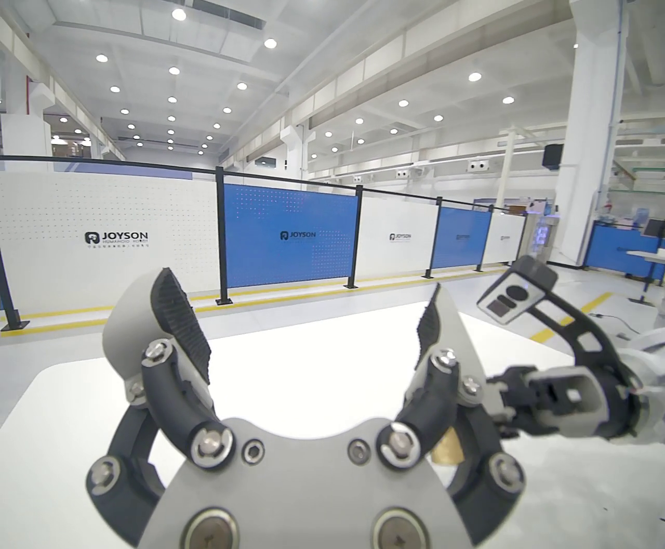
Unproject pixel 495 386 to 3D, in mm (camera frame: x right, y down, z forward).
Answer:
(134, 80, 176)

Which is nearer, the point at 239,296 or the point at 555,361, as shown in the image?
the point at 555,361

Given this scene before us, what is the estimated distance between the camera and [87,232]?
169.0 centimetres

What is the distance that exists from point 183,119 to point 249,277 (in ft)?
28.634

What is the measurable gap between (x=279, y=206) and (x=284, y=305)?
0.929m

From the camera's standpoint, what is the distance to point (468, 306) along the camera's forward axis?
259.2 cm

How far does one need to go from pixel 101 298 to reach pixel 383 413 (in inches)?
90.54

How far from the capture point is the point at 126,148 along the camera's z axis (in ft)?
26.136

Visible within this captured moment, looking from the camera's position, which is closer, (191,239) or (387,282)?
(191,239)

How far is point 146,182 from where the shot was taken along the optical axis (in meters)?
1.782

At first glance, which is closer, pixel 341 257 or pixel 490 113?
pixel 341 257

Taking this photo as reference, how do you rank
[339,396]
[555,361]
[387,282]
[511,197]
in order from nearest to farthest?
1. [339,396]
2. [555,361]
3. [387,282]
4. [511,197]

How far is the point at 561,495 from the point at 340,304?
2.190 meters

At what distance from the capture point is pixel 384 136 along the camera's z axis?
7935 mm

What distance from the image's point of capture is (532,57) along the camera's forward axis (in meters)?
4.947

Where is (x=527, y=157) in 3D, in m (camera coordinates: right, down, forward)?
(5.322, -3.002, 5.880)

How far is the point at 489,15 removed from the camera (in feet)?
14.199

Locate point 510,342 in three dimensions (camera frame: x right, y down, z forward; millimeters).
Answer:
(475, 158, 582)

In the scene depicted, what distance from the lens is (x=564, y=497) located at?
0.239m

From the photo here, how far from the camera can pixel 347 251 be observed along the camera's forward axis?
286.1 centimetres

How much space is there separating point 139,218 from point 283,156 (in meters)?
7.833

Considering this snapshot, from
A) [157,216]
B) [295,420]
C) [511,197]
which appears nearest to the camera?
[295,420]

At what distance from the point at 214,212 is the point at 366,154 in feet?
24.996
